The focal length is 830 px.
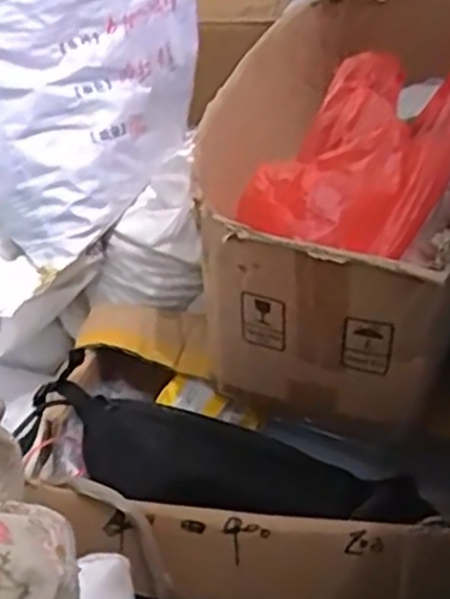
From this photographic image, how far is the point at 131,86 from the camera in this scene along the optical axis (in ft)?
3.158

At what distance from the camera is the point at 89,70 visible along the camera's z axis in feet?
3.069

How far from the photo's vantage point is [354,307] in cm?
67.5

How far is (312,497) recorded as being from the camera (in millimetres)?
761

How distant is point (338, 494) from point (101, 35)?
560 millimetres

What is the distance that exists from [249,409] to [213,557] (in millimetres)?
210

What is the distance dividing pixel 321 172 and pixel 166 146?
0.350m

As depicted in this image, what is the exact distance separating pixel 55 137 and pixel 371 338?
0.439 meters

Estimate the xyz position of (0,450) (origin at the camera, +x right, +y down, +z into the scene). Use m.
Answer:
(-0.094, 0.063, 0.339)

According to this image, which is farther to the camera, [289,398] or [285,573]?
[289,398]

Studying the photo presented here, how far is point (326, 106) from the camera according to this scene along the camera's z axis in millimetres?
848

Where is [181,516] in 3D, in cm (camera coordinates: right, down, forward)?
(-3.8, 18.9, 70.7)

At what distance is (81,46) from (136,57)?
0.231ft

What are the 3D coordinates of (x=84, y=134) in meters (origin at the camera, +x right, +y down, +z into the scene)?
(-0.157, -0.184, 0.929)

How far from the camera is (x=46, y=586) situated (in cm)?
25.9

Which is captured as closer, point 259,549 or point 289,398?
point 259,549

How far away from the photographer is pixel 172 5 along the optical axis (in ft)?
3.555

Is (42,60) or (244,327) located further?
(42,60)

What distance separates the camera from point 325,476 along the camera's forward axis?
77.2 cm

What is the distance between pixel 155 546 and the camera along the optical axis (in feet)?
2.312

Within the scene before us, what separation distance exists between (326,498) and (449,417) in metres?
0.139

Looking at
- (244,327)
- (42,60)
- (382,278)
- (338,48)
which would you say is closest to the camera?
(382,278)

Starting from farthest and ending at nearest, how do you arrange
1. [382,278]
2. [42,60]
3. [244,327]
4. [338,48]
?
1. [338,48]
2. [42,60]
3. [244,327]
4. [382,278]
